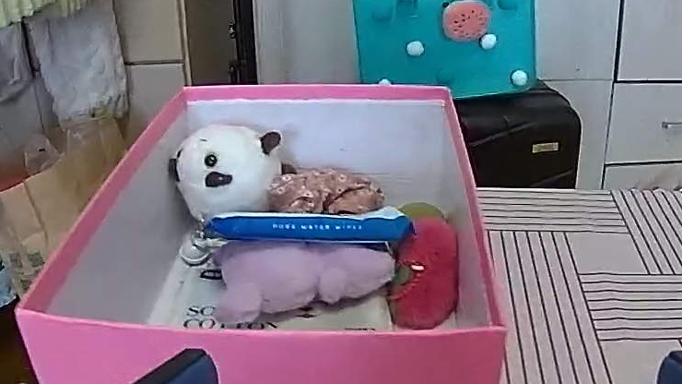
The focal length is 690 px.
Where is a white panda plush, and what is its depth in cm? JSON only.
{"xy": [224, 166], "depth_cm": 44.7}
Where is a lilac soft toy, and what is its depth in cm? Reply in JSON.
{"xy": [276, 274], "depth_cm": 37.8}
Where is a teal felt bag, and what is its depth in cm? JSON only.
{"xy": [450, 20], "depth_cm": 104.8}
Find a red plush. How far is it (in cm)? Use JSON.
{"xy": [424, 295], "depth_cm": 40.8}
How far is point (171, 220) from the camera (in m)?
0.462
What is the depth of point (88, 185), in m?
1.139
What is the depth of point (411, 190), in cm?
53.2
